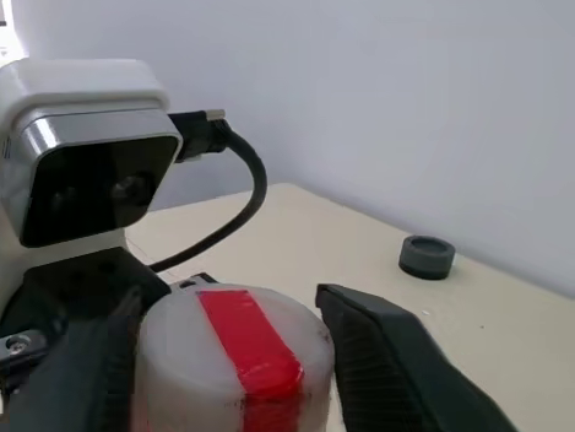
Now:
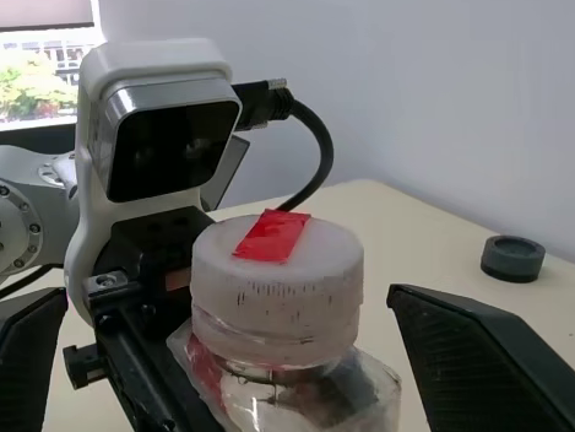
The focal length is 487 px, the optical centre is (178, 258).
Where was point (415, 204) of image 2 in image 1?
[334, 207]
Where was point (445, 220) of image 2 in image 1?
[363, 222]
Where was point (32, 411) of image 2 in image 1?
on the gripper
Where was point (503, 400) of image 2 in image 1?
on the gripper
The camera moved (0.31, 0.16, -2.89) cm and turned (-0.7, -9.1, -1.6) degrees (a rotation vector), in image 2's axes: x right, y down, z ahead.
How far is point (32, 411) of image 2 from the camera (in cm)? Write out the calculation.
Same point in image 1: it moves with the camera, so can't triangulate
Depth by eye ~ 8.0 cm
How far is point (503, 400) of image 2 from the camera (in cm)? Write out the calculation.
Same point in image 1: it moves with the camera, so can't triangulate
Depth by eye ~ 6.9 cm
